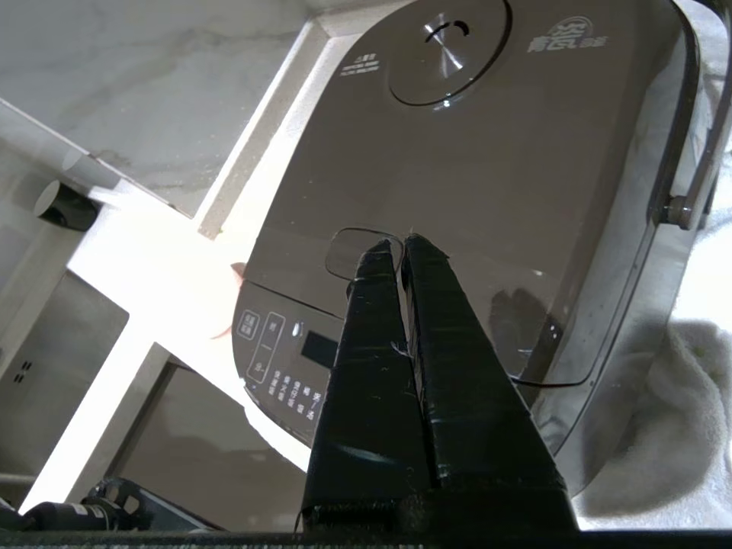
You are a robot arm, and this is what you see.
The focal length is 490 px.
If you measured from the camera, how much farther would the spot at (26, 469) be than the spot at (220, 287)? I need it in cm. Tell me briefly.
Something like 47.3 centimeters.

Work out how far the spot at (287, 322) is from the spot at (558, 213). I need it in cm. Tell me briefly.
Straight line: 16.8 centimeters.

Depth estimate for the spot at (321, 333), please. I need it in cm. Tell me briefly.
27.9 centimeters or so.

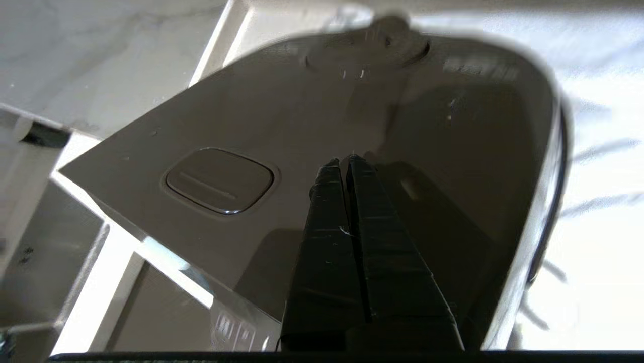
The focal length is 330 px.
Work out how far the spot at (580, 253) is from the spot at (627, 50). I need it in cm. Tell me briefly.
Straight line: 23.6 centimeters.

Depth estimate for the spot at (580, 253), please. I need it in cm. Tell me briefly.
35.4 centimeters or so.

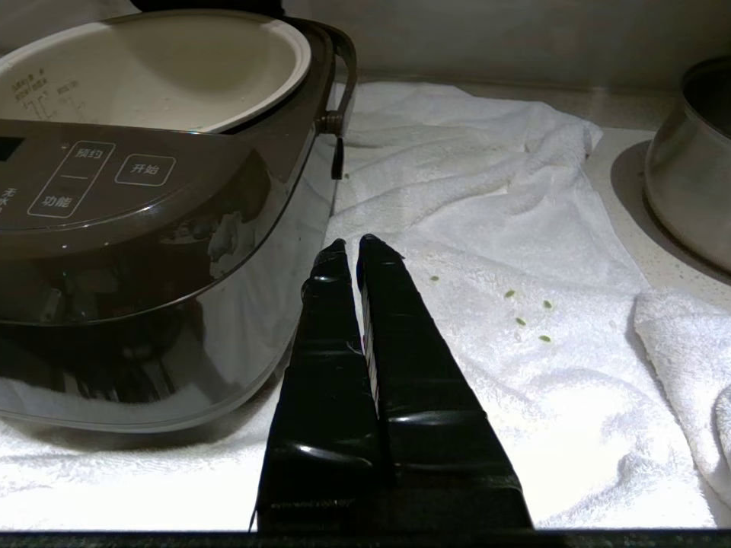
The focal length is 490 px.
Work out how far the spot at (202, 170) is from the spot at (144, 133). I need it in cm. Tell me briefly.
Straight line: 3.6 centimeters.

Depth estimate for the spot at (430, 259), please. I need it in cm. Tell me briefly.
45.3 centimeters or so.

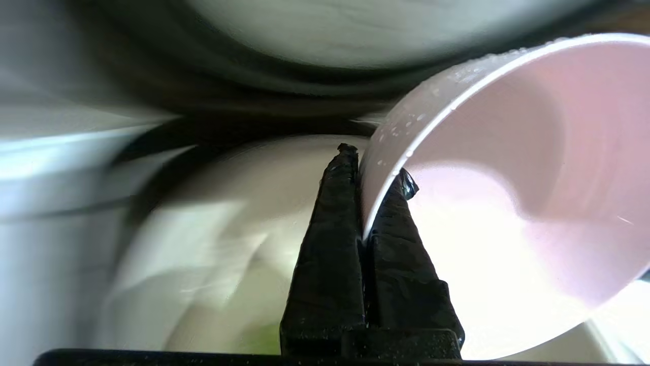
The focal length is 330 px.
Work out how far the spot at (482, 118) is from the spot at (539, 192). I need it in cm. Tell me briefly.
Straight line: 5.6 centimeters.

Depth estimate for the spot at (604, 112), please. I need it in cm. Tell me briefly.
14.0 centimeters or so.

